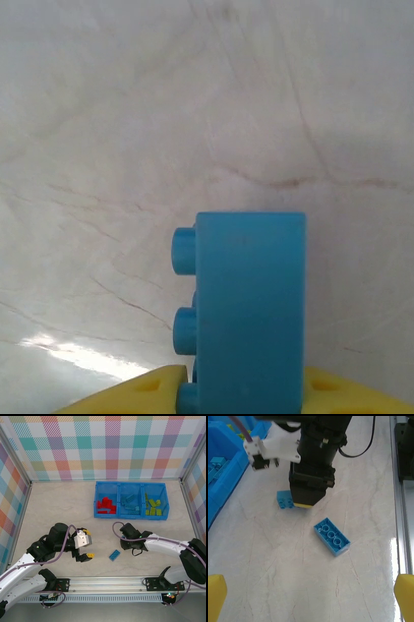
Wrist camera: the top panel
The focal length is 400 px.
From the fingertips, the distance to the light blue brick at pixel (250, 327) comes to 0.030 meters.
